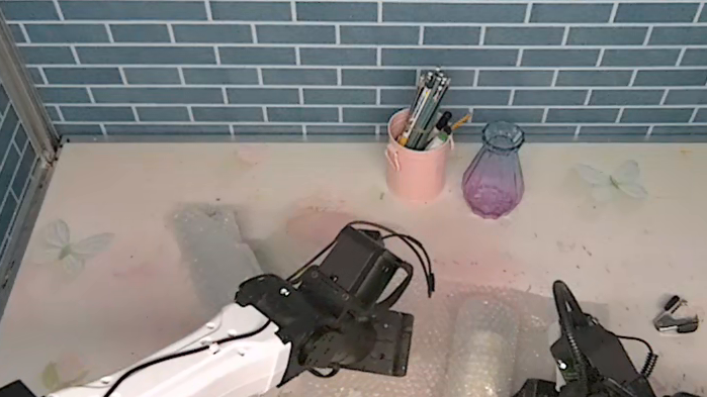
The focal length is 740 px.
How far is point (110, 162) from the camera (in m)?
1.226
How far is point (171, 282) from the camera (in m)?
1.056
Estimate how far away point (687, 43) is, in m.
1.130
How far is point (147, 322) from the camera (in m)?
1.026
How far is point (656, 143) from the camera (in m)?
1.270
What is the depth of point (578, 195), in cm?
117.7
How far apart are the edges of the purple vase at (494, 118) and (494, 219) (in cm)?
15.2
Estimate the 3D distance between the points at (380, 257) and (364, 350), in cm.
12.1
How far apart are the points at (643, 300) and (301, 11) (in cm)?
63.9
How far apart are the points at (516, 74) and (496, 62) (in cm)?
4.2
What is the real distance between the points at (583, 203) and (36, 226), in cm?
84.0
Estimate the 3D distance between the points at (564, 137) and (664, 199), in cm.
19.6
